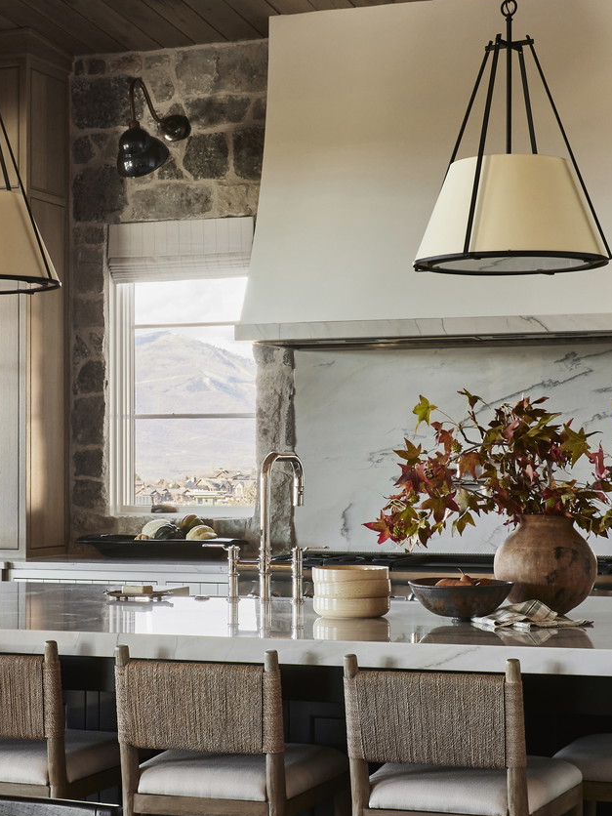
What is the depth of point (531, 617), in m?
2.84
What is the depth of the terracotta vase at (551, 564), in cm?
297.7
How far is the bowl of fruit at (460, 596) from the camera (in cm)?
288.5
